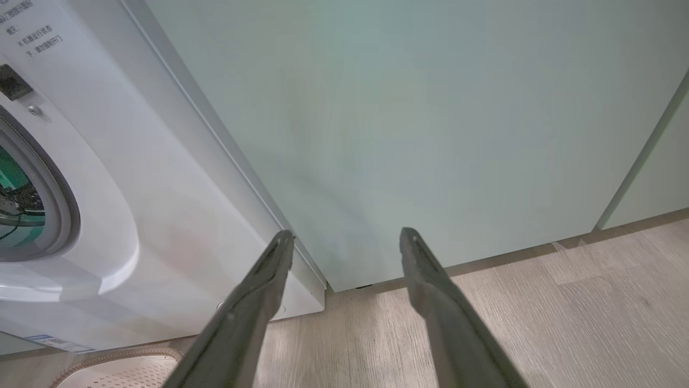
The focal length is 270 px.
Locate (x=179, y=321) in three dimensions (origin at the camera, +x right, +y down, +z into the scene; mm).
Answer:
(-290, 220, 458)

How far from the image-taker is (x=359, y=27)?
173mm

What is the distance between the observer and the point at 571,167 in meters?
0.293

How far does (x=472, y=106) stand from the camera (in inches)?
8.81

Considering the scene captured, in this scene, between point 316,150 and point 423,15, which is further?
point 316,150

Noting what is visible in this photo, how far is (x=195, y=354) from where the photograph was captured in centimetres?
5.8

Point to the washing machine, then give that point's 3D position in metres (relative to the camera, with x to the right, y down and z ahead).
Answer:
(140, 178), at (-0.182, -0.016, 0.232)

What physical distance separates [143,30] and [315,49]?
0.114 m

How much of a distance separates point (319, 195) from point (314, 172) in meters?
0.032

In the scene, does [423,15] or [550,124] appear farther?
[550,124]

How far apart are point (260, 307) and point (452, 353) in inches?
1.99

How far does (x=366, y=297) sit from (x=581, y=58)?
0.460 metres

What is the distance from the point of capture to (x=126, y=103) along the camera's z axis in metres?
0.184

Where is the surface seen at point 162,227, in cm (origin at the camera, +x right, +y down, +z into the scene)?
(-19.5, 3.3, 28.0)

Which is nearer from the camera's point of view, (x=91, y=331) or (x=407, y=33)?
(x=407, y=33)

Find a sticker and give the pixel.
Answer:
[51, 341]

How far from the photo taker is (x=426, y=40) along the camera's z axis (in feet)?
0.601

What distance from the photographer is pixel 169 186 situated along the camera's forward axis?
0.791 feet

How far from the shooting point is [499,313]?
0.434 m
